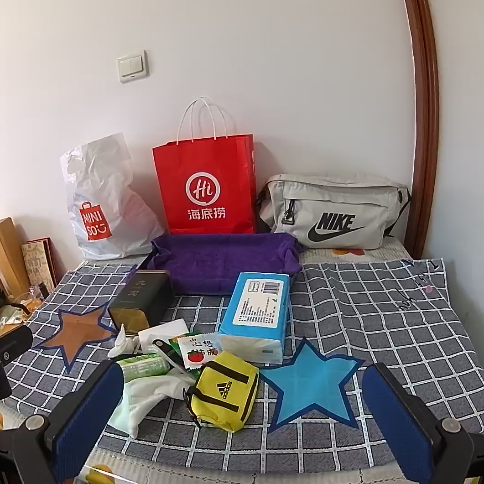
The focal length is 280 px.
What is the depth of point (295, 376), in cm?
37.8
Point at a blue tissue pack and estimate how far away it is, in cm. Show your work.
Location: (258, 312)
Edges: (225, 314), (286, 320)
Size in pixels = sqrt((286 - 225)^2 + (320 - 314)^2) = 61 px
Physical size: about 9.2 cm
Depth = focal length * physical size / size in pixels = 280 * 9.2 / 61 = 42.2 cm
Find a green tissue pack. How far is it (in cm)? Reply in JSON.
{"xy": [142, 367], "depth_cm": 34.0}
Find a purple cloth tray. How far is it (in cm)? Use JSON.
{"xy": [224, 260], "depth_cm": 65.6}
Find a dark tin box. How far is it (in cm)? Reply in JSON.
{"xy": [142, 303], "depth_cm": 44.7}
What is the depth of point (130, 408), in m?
0.309
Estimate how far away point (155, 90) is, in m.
0.617
